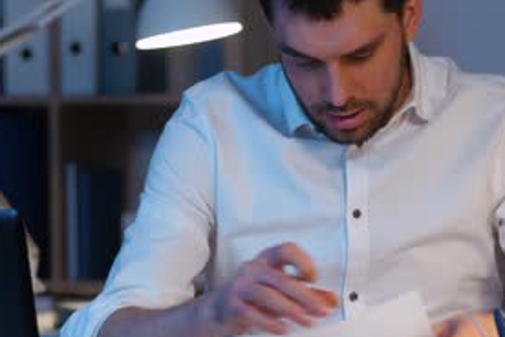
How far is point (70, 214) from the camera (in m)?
3.84
